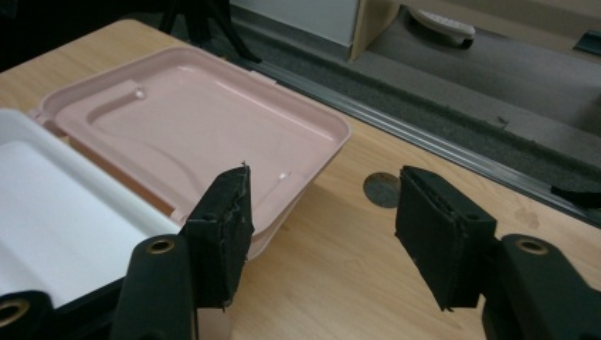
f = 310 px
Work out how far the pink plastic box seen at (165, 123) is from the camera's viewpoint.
0.274 m
